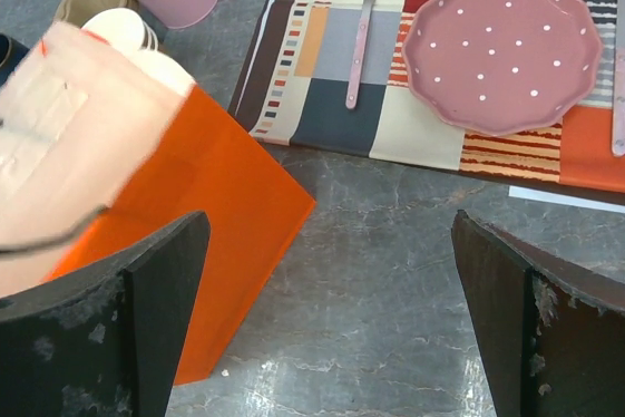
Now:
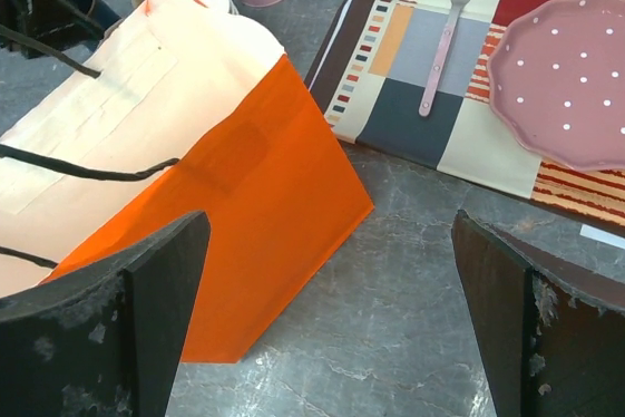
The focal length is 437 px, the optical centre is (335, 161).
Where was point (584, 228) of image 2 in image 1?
[511, 189]
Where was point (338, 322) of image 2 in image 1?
[296, 320]
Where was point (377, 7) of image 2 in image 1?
[294, 12]
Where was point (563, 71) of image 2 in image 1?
[472, 47]
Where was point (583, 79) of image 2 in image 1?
[491, 52]
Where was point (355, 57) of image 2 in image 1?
[280, 62]
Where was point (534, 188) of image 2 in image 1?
[461, 160]
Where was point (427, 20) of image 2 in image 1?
[342, 18]
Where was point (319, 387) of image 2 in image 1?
[286, 387]
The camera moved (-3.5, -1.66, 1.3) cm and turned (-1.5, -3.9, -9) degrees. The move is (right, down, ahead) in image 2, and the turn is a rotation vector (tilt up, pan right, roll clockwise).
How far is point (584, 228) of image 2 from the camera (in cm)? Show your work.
In image 1: (511, 189)
Lens distortion: small
Without the rotation = (511, 189) rotated by (1.5, 3.9, 9) degrees = (540, 209)
Parallax in x = 540 − 584 = -44 px
Pixels from centre = 540 − 335 = 205 px
Depth = (focal length × move right − pixels from centre × move ahead) ÷ parallax = (437 × (-3.5) − 205 × 1.3) ÷ (-44) = (-1529.5 − 266.5) ÷ (-44) = -1796 ÷ (-44) = 40.8 cm
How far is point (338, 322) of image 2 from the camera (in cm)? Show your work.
In image 1: (296, 320)
Lens distortion: small
Without the rotation = (296, 320) rotated by (1.5, 3.9, 9) degrees = (303, 301)
Parallax in x = 303 − 338 = -35 px
Pixels from centre = 303 − 335 = -32 px
Depth = (focal length × move right − pixels from centre × move ahead) ÷ parallax = (437 × (-3.5) − (-32) × 1.3) ÷ (-35) = (-1529.5 − (-41.6)) ÷ (-35) = -1487.9 ÷ (-35) = 42.5 cm
